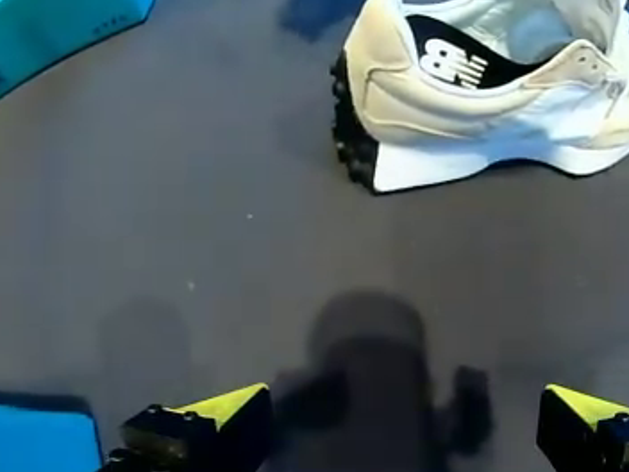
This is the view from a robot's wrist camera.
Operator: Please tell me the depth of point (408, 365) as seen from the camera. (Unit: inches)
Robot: 8.2 in from the camera.
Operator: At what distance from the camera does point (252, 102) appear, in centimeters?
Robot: Approximately 29.2 cm.
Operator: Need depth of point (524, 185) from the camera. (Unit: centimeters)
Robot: 23.6 cm or so.
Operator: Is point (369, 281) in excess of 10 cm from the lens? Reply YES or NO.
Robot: YES
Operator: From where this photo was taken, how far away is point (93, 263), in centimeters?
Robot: Approximately 26.4 cm.
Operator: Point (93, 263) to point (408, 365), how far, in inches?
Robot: About 9.6 in.
